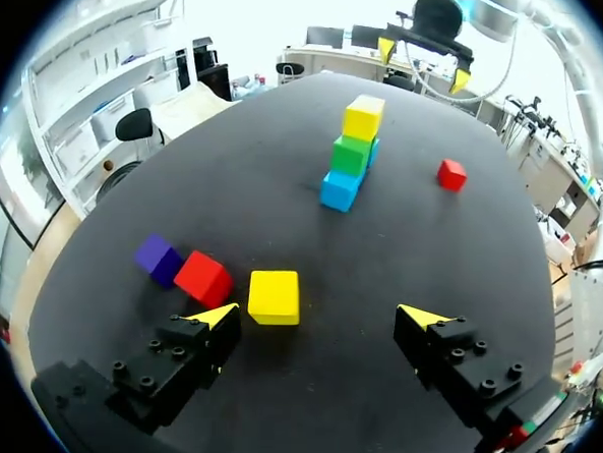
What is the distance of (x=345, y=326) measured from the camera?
14.3 centimetres

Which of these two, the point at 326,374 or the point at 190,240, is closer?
the point at 326,374

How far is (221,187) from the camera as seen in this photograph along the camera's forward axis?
0.239 m

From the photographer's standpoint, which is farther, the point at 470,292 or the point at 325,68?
the point at 325,68

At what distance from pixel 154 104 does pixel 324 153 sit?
4.560ft

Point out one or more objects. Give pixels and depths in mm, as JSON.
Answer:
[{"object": "yellow cube", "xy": [274, 296], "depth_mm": 129}]

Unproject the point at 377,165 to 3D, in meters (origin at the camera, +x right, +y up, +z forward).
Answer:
(0.101, 0.083, 0.267)

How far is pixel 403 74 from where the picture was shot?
172.7 cm

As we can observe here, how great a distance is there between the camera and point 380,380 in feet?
0.375

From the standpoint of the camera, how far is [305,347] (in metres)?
0.134

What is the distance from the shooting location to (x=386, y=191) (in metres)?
0.234

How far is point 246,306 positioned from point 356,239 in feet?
0.368

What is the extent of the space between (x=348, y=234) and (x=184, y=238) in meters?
0.162

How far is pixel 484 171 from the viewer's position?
0.932 feet

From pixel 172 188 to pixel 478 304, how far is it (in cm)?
37.2

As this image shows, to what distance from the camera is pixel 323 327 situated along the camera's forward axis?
0.469 ft

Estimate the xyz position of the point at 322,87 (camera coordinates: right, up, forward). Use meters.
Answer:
(0.054, 0.401, 0.520)
